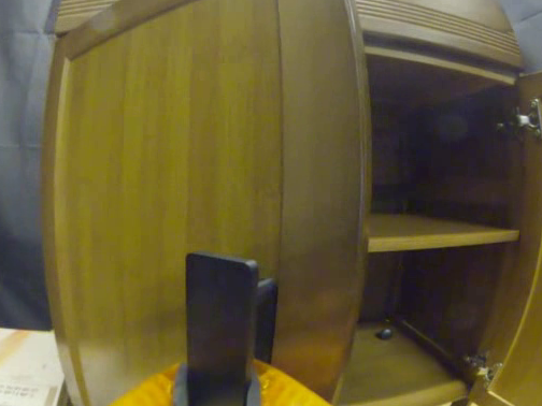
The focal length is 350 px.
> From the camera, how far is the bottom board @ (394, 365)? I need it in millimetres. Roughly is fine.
Seen from the camera, the bottom board @ (394, 365) lies at a depth of 498 mm.
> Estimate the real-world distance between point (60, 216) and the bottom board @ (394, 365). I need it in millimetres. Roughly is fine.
Point (60, 216) and the bottom board @ (394, 365) sit about 552 mm from each other.
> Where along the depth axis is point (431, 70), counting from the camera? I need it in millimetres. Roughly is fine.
The estimated depth of point (431, 70) from the camera is 345 mm.
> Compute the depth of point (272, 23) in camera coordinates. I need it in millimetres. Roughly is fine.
The estimated depth of point (272, 23) from the camera is 145 mm.
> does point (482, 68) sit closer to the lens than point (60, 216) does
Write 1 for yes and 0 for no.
0
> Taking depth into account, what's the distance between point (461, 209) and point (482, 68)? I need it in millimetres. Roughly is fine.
The real-world distance between point (461, 209) and point (482, 68) is approximately 244 mm.
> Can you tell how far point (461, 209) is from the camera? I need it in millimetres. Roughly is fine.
The picture puts point (461, 209) at a depth of 480 mm.
